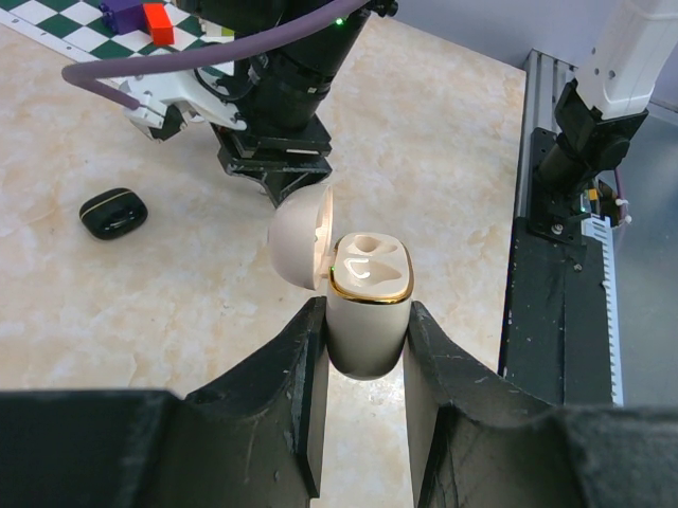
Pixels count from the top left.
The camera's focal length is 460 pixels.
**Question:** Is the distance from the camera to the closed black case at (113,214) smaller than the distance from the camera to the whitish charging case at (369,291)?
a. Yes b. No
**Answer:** b. No

